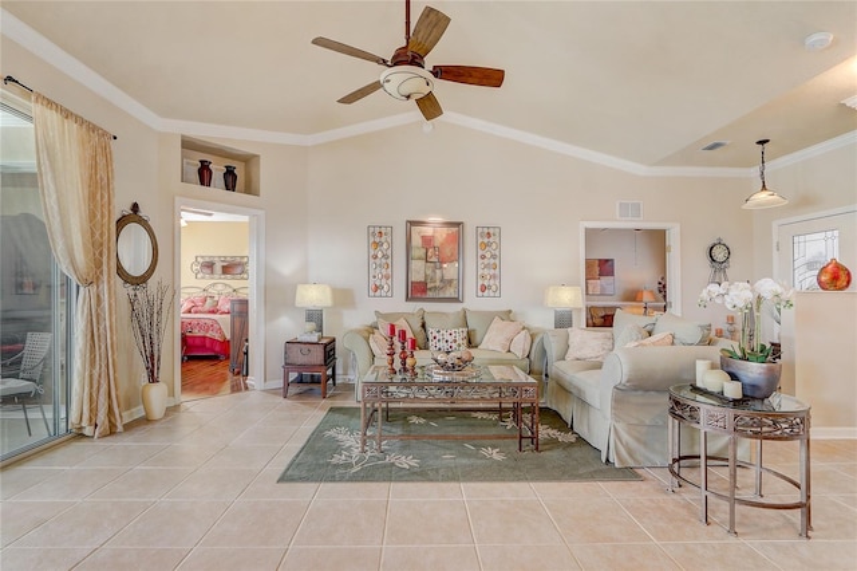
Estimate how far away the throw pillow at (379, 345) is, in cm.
457.4
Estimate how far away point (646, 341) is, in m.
3.189
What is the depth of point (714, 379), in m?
2.408
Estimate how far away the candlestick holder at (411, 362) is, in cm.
341.0
